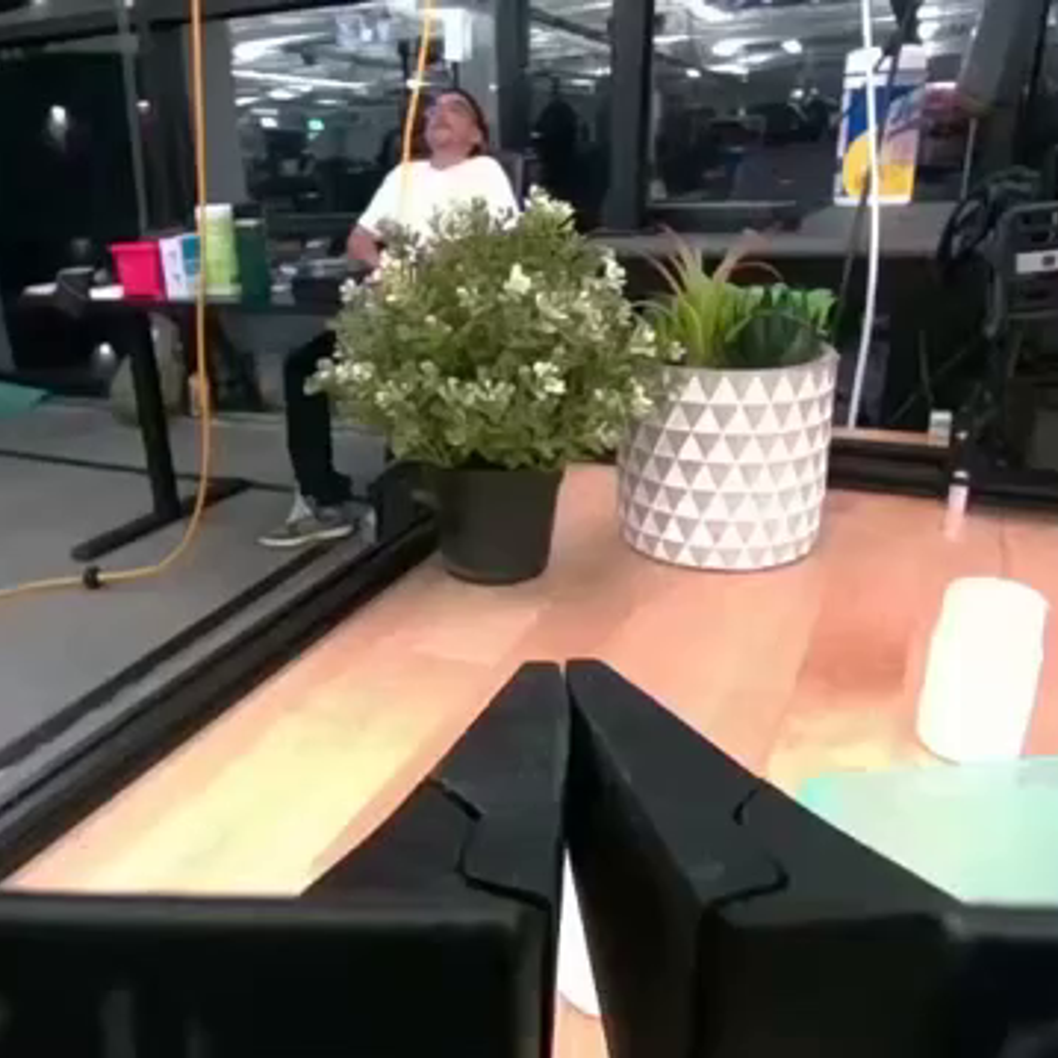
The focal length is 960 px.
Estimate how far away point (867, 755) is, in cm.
39.6
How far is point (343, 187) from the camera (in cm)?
378.6
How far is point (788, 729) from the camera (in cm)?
41.7
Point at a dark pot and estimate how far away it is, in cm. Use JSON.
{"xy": [496, 502], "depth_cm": 53.8}
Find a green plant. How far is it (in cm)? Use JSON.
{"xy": [496, 363], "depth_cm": 47.8}
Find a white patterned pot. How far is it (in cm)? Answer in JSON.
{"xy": [726, 455], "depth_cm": 54.6}
